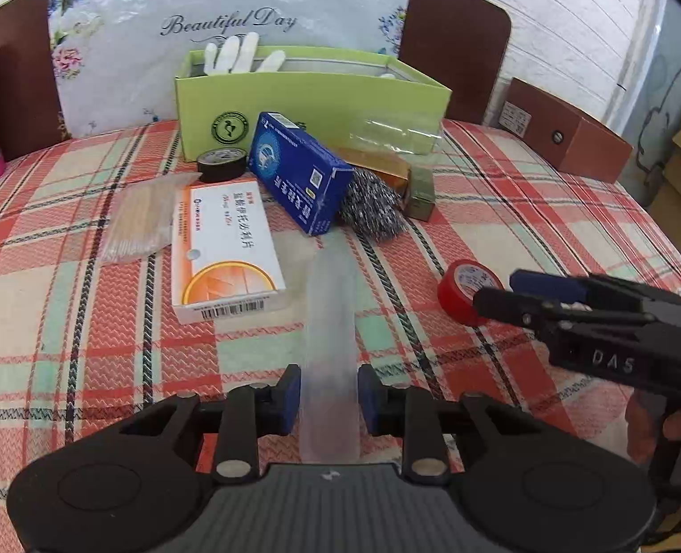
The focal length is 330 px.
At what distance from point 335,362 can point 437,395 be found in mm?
69

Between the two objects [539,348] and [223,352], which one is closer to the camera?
[223,352]

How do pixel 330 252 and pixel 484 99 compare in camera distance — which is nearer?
pixel 330 252

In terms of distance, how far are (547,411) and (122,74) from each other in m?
0.559

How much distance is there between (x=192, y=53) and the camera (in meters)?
0.313

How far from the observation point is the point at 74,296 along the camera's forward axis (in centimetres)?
16.9

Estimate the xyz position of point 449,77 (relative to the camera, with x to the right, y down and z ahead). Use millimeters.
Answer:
(182, -331, 456)

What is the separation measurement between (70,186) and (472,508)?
37.9cm

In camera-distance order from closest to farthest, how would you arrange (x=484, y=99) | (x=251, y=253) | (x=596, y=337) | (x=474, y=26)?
(x=596, y=337) < (x=251, y=253) < (x=474, y=26) < (x=484, y=99)

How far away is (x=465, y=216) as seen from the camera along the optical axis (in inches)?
11.98

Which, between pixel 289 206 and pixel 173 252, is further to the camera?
pixel 289 206

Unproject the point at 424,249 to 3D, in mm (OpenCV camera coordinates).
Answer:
(66, -21, 255)

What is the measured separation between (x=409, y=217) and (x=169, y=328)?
0.683 ft

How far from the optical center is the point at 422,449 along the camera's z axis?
0.214 ft

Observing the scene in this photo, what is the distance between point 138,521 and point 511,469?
73 mm

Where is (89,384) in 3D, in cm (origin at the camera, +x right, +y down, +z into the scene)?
(-13.8, 5.8, 13.6)

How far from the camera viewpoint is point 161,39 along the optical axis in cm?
28.8

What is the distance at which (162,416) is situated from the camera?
0.078m

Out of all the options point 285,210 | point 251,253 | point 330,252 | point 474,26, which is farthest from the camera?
point 474,26

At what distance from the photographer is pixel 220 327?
0.589 feet

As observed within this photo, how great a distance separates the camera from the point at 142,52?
289 mm

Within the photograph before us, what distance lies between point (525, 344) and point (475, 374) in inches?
2.20

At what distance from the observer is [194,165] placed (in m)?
0.284
